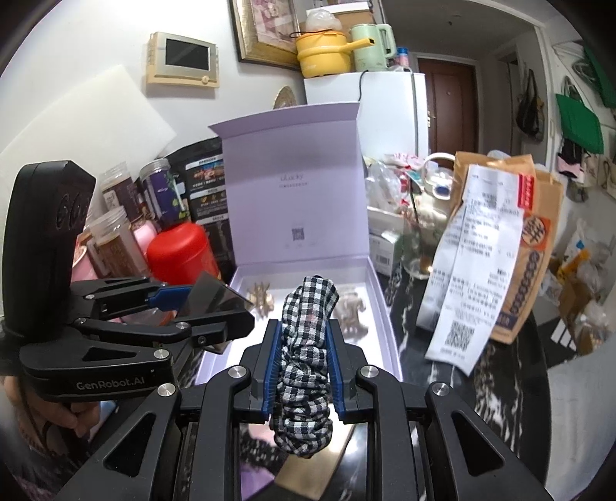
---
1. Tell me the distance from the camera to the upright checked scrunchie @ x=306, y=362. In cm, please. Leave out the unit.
10.4
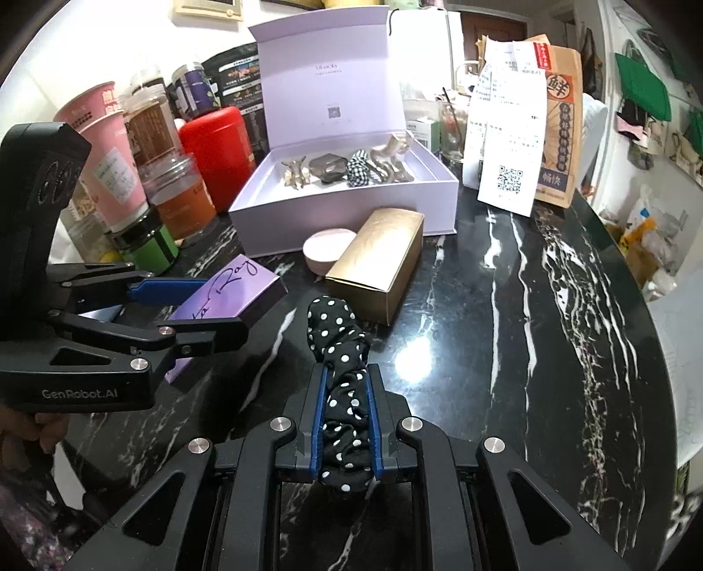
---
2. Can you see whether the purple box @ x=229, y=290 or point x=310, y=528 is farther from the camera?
purple box @ x=229, y=290
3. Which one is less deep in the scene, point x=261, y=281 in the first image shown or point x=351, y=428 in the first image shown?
point x=351, y=428 in the first image shown
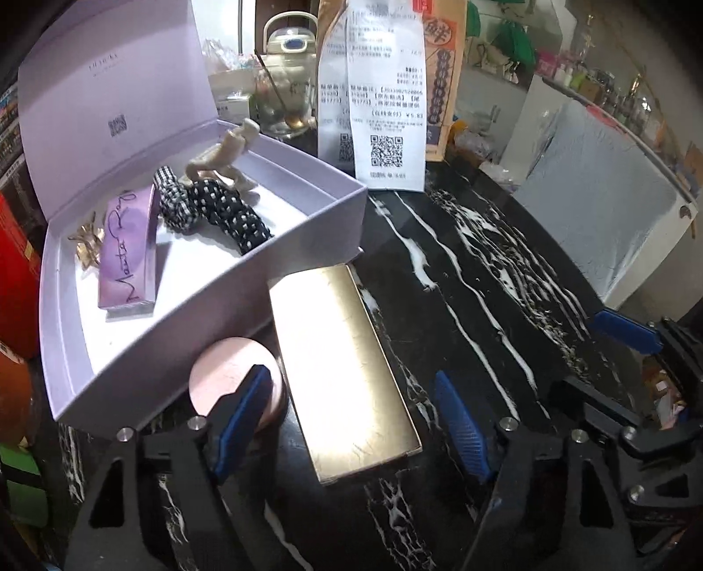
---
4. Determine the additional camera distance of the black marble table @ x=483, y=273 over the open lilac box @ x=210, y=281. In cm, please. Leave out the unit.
10.0
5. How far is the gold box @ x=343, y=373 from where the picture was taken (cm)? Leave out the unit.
11.2
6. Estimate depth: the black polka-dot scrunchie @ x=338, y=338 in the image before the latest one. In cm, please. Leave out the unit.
12.4
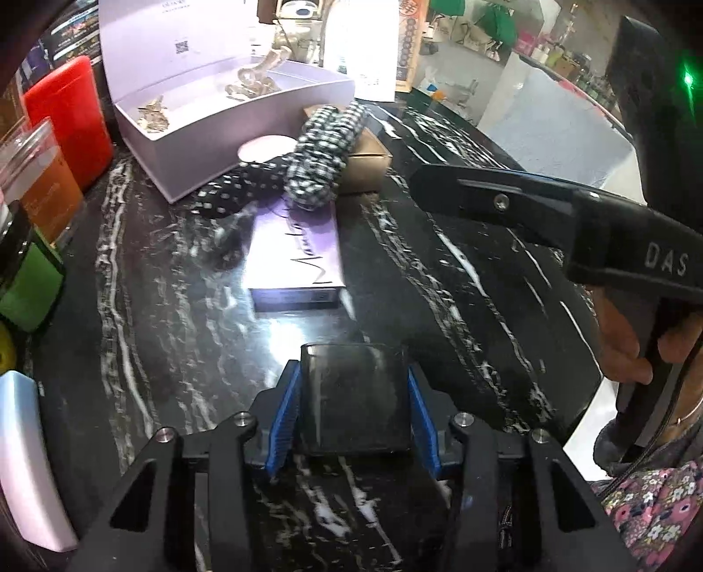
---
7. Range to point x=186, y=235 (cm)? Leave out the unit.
15.9
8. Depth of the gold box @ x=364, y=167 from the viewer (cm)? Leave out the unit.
18.1
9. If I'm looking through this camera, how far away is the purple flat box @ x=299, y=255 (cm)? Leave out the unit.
14.5
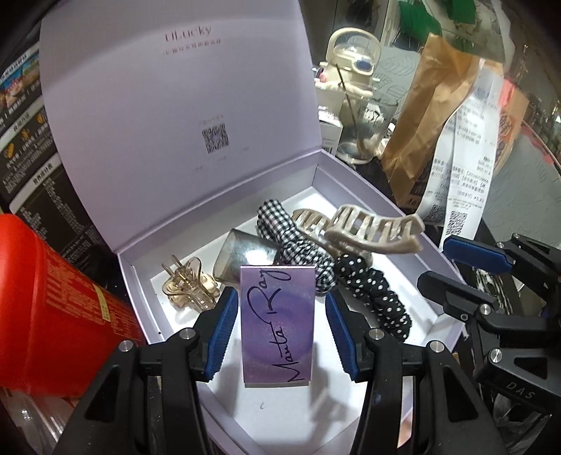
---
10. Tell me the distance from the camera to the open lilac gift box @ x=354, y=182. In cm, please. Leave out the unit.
20.4
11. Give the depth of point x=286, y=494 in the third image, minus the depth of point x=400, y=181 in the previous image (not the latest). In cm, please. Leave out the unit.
-11.5
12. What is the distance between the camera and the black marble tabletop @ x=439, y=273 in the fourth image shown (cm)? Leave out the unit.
17.8
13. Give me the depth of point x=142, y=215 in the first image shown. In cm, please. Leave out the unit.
33.9
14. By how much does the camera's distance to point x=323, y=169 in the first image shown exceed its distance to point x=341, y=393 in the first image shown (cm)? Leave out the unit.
27.5
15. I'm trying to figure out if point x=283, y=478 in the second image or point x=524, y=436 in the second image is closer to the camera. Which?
point x=283, y=478 in the second image
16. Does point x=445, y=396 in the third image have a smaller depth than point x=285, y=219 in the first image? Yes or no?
Yes.
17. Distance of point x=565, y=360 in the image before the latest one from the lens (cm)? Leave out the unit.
16.2
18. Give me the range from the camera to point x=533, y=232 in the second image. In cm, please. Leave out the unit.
25.0
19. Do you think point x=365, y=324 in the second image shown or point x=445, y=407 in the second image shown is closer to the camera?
point x=445, y=407 in the second image shown
